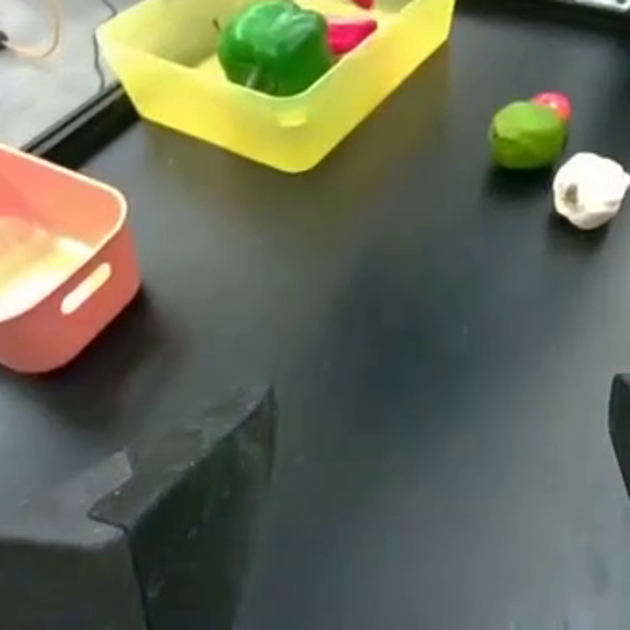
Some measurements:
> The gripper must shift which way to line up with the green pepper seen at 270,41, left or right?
Left, as far as I can tell.
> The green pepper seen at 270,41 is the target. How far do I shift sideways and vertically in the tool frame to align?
It's 0.096 meters to the left and 0.072 meters up in the gripper's frame.
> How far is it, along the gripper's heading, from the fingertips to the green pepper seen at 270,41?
Approx. 0.373 meters.
